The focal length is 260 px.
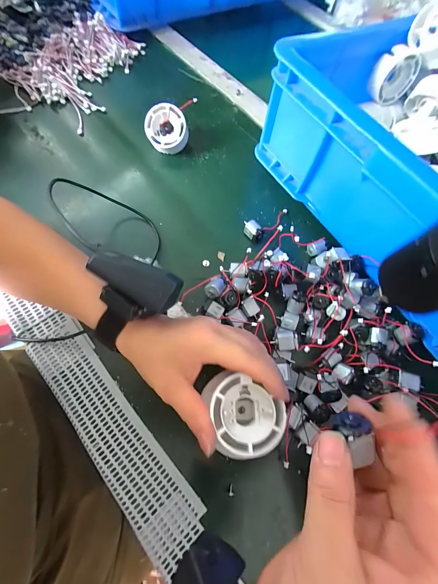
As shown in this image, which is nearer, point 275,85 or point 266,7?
point 275,85

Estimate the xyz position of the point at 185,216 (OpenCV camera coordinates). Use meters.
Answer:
(-0.043, -0.100, 0.347)

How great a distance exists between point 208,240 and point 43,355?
0.221m

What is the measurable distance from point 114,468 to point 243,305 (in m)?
0.194

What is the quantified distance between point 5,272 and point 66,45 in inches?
17.62

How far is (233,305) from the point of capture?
28.3 centimetres

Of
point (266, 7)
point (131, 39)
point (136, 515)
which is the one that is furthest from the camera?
point (266, 7)

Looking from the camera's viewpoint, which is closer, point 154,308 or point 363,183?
point 154,308

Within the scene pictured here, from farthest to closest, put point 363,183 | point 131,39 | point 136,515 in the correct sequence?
point 131,39 > point 363,183 > point 136,515

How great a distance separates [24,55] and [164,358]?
1.784ft

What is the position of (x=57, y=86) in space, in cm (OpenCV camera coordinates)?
(-24.1, -30.7, 39.4)

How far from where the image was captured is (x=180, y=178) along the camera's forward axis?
14.43 inches

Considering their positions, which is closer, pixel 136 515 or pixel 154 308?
pixel 154 308

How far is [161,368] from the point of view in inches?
7.78

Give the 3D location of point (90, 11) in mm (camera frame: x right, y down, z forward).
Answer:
(-228, -495, 466)

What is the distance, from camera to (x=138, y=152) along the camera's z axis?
15.15 inches

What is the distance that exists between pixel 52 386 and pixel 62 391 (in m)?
0.011

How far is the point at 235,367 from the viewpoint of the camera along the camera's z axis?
189mm

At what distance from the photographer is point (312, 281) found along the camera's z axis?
0.293 meters

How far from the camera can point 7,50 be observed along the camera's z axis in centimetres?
41.7

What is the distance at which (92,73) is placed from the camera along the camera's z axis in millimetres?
426

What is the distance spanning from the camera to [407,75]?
32.1cm

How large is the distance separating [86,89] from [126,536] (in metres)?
0.616
